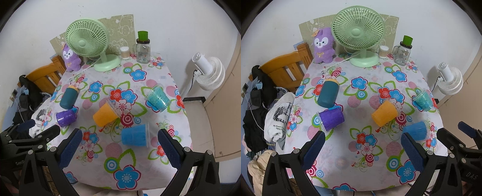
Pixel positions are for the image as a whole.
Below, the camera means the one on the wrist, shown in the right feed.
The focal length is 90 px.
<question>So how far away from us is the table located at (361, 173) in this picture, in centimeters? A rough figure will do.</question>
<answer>24</answer>
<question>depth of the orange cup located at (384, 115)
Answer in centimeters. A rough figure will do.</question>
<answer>29</answer>
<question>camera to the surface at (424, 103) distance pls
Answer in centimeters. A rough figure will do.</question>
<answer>32</answer>
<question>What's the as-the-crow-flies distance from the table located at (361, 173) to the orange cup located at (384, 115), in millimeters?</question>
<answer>206</answer>
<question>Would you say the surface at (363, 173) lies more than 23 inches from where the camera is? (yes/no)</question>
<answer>No</answer>
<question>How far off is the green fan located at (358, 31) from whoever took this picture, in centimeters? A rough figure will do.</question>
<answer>26</answer>
